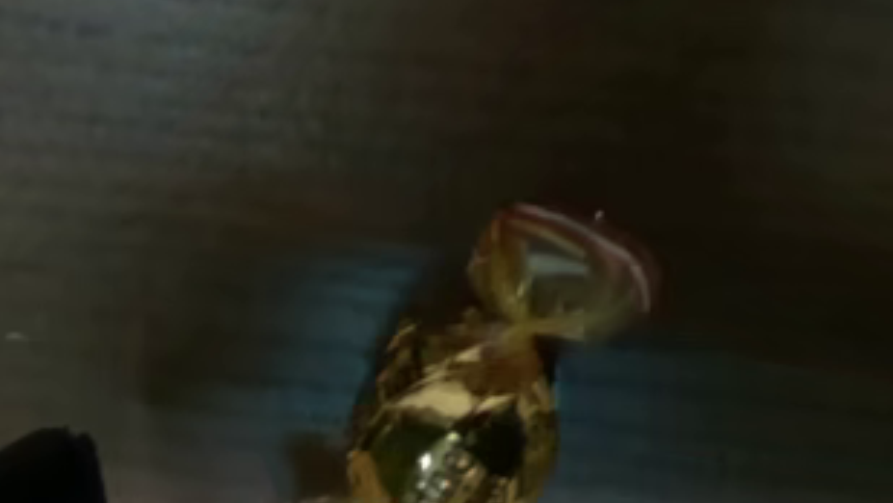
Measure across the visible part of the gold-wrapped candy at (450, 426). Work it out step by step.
Physical span ≈ 2.0 cm
Endpoints: (378, 376), (539, 489)
Span in the image = √((539 − 378)² + (489 − 376)²) = 197 px
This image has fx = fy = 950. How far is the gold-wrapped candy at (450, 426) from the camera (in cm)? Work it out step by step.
Distance from the camera = focal length × physical span / span in the image = 950 × 2.0 / 197 = 9.6 cm
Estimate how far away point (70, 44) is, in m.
0.094
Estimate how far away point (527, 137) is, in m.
0.096
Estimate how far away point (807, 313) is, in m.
0.102
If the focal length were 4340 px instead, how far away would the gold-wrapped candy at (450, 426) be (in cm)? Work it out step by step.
Distance from the camera = focal length × physical span / span in the image = 4340 × 2.0 / 197 = 44.1 cm
